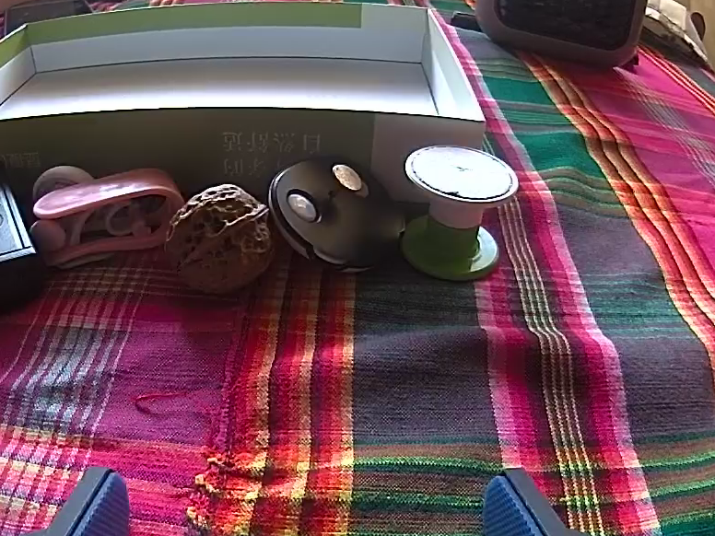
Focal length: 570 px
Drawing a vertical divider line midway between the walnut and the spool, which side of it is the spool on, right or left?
right
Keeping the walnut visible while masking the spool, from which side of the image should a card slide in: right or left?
right
